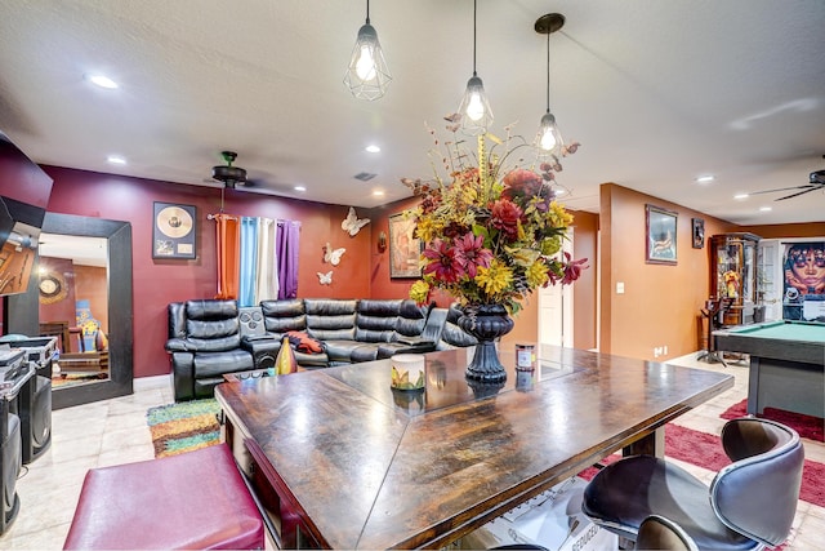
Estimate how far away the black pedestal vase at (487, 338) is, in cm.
142.4
